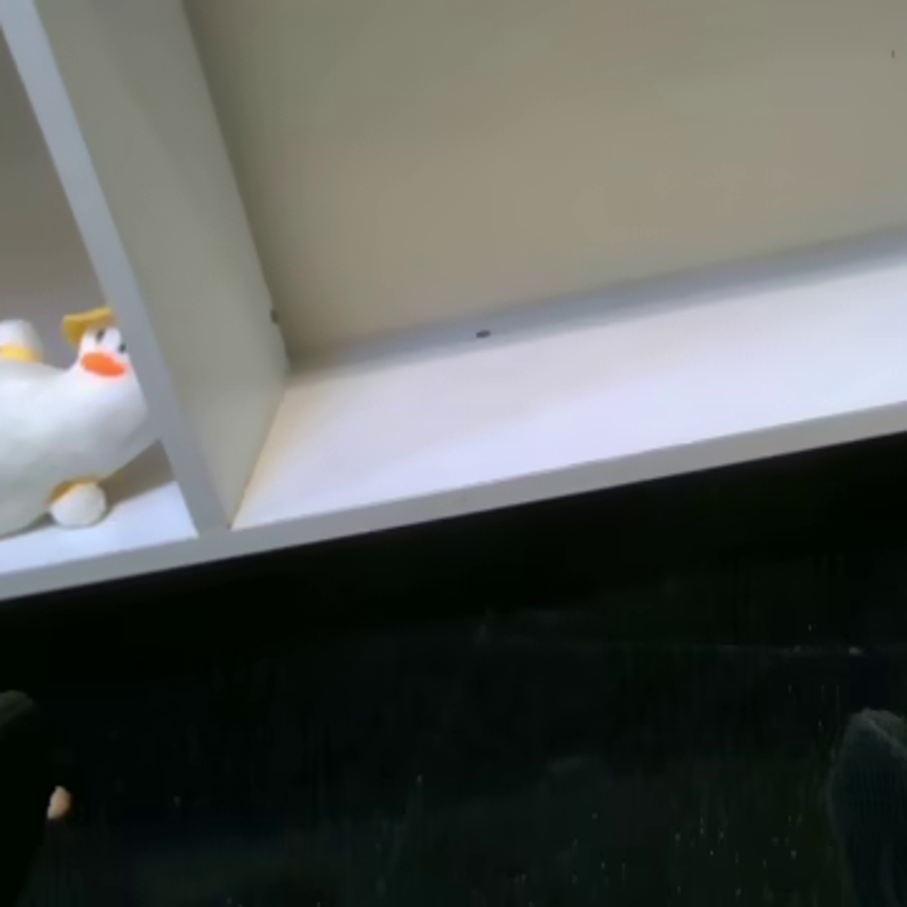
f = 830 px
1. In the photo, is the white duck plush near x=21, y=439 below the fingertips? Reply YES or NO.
NO.
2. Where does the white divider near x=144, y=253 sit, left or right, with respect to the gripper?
left
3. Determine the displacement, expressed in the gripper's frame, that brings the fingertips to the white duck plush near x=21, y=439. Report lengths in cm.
left by 17.5, down by 7.7, forward by 22.2
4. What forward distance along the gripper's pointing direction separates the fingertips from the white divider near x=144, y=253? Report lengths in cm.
21.1
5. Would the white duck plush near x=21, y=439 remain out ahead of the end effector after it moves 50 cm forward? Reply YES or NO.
NO.
